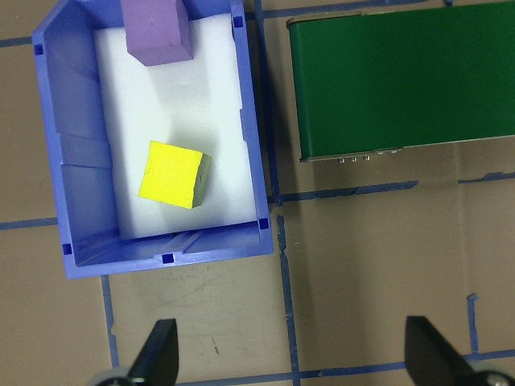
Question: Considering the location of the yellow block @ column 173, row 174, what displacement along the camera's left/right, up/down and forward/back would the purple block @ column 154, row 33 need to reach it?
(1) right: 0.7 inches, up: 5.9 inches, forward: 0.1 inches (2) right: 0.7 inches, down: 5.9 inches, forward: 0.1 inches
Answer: 2

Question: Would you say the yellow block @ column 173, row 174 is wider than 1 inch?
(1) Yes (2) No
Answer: 1

